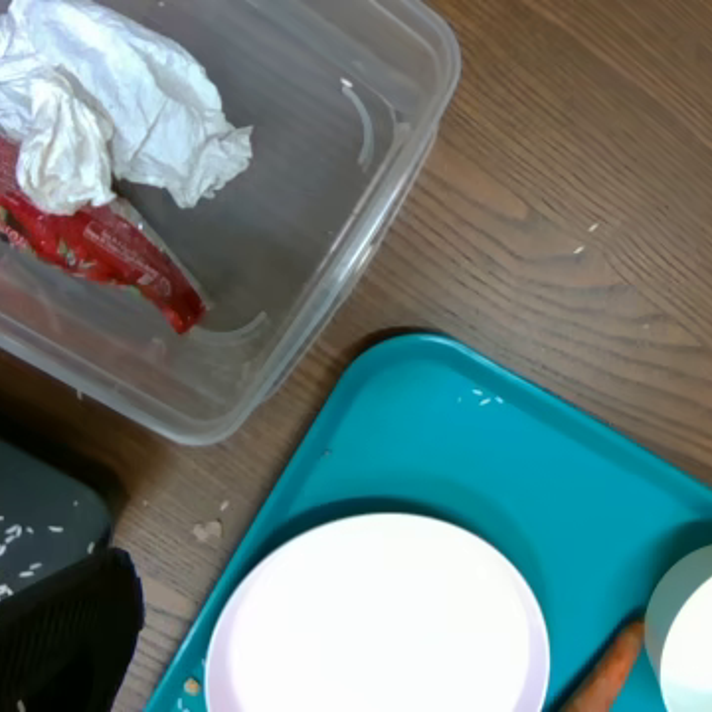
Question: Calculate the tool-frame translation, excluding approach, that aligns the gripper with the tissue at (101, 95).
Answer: Left 5.9 in; up 2.1 in.

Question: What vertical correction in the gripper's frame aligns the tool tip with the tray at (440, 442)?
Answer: Down 5.0 in.

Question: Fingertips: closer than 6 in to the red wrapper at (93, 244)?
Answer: No.

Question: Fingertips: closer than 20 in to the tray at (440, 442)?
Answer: Yes.

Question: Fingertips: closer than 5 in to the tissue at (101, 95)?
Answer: No.

